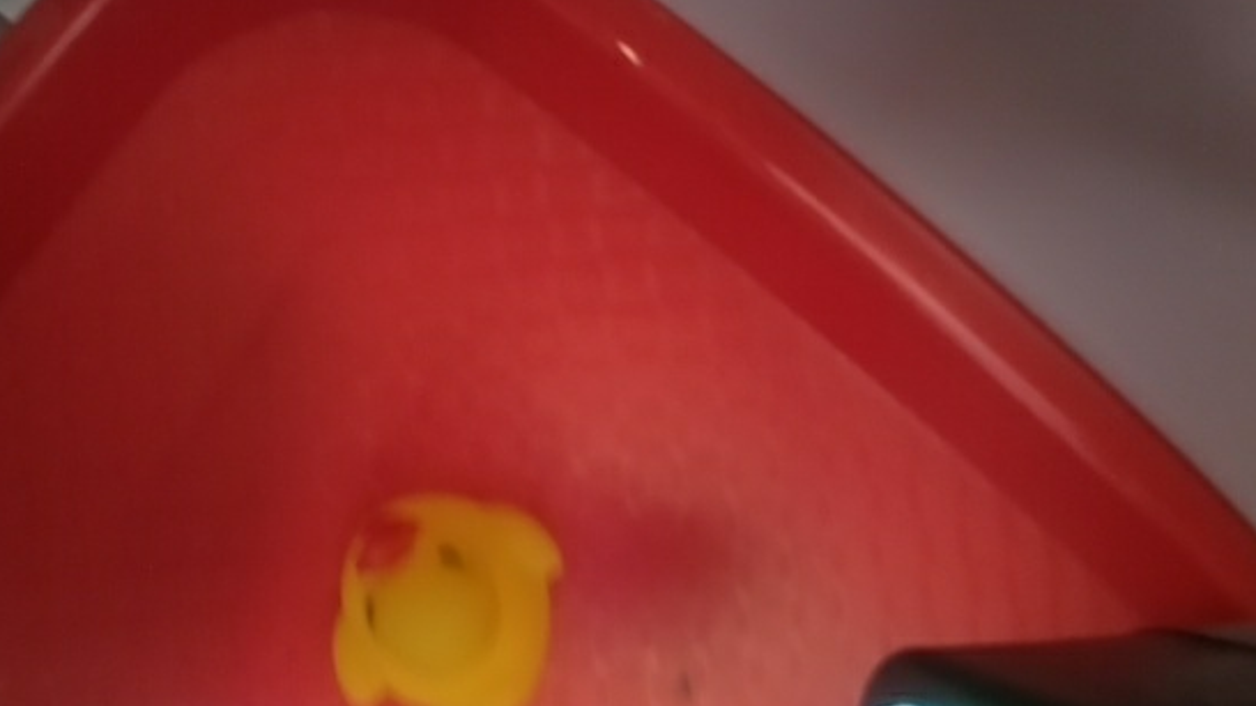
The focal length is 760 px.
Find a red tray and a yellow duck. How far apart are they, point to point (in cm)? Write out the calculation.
Red tray: at (330, 210), depth ≈ 12.7 cm
Yellow duck: at (447, 580), depth ≈ 11.9 cm
Gap across the image ≈ 6.5 cm
Depth gap = 12.7 - 11.9 = 0.8 cm
Straight-line distance = √(gap across the image² + depth gap²) = √(6.5² + 0.8²) = 6.5 cm
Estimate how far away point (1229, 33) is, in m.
0.135
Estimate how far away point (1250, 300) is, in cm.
13.7
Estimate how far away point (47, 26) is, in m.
0.116
